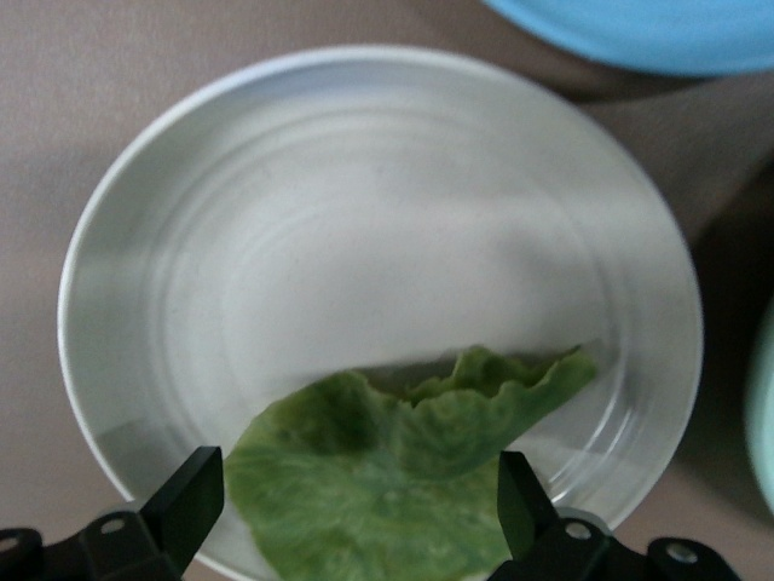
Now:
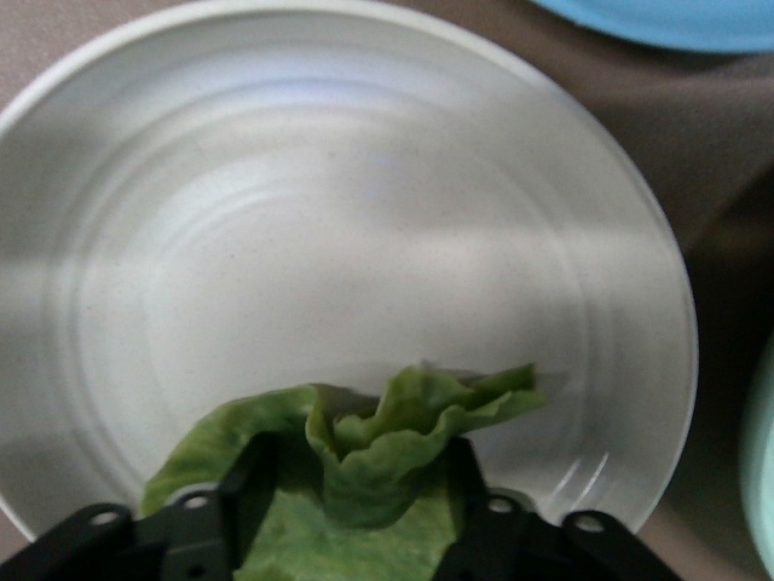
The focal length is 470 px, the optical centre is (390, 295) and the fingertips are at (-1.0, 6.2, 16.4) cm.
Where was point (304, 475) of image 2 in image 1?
[364, 448]
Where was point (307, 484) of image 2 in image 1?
[369, 454]
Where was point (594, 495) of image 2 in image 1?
[619, 451]
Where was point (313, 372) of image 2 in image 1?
[369, 357]
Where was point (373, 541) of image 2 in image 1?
[426, 504]
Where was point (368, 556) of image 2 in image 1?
[421, 517]
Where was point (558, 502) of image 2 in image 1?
[588, 459]
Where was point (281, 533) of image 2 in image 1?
[343, 499]
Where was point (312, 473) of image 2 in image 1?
[372, 445]
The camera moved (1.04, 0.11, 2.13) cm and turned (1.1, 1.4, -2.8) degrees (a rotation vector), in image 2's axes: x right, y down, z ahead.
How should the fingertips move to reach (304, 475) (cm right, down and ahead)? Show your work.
In image 1: (364, 448)
Lens distortion: small
With the camera's turn undone = (364, 448) rotated by (-1.1, -1.4, 2.8) degrees = (345, 457)
Disparity in x = 345 - 304 = 41 px
Pixels from centre = 345 - 390 = -45 px
Depth = (focal length * move right - pixels from centre * move ahead) / disparity = (470 * 1.04 - (-45) * 2.13) / 41 = (488.8 - (-95.85)) / 41 = 584.65 / 41 = 14.3 cm
Right of the camera = (x - centre x) * depth / focal length = (304 - 390) * 14.3 / 470 = -2.6 cm
Down from the camera = (y - centre y) * depth / focal length = (475 - 295) * 14.3 / 470 = 5.5 cm
Offset = (right, down, depth) - fingertips = (-2.6, 5.5, 14.3) - (-1.0, 6.2, 16.4) = (-1.6, -0.7, -2.1) cm
Would closing now pinch that exact spot? yes
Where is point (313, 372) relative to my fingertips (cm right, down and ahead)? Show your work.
In image 1: (369, 357)
Lens distortion: small
With the camera's turn undone = (369, 357) rotated by (-1.1, -1.4, 2.8) degrees = (354, 365)
Disparity in x = 354 - 313 = 41 px
Pixels from centre = 354 - 390 = -36 px
Depth = (focal length * move right - pixels from centre * move ahead) / disparity = (470 * 1.04 - (-36) * 2.13) / 41 = (488.8 - (-76.68)) / 41 = 565.48 / 41 = 13.8 cm
Right of the camera = (x - centre x) * depth / focal length = (313 - 390) * 13.8 / 470 = -2.3 cm
Down from the camera = (y - centre y) * depth / focal length = (372 - 295) * 13.8 / 470 = 2.3 cm
Offset = (right, down, depth) - fingertips = (-2.3, 2.3, 13.8) - (-1.0, 6.2, 16.4) = (-1.3, -3.9, -2.6) cm
Would closing now pinch that exact spot? no
